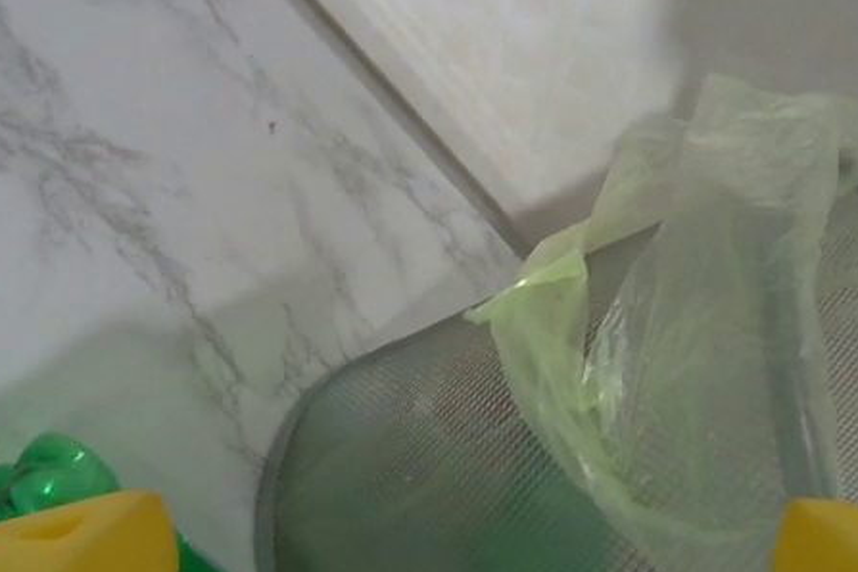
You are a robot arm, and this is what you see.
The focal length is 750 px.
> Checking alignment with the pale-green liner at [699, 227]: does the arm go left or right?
right
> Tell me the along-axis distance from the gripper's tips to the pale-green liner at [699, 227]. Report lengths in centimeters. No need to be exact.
13 centimeters
